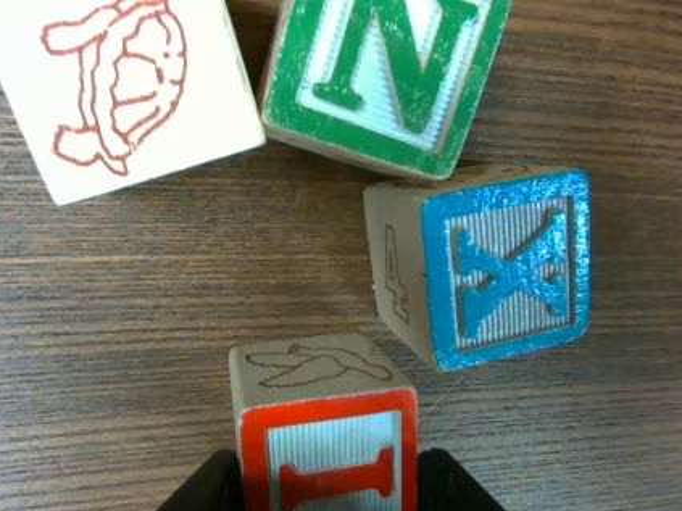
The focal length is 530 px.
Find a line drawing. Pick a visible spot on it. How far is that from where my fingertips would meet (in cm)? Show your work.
Where the fingertips would meet: at (330, 476), depth ≈ 9.5 cm
Line drawing: at (310, 365), depth ≈ 9.9 cm
Ahead = object depth - fingertip depth = 9.9 - 9.5 = 0.4 cm
Right of the fingertips ≈ -0.4 cm
Down from the fingertips ≈ -2.0 cm
Distance = sqrt(ahead^2 + right^2 + down^2) = sqrt(0.4^2 + (-0.4)^2 + (-2.0)^2) = 2.1 cm
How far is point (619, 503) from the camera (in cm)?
14.7
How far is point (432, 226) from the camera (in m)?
0.081
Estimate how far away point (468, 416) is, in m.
0.128
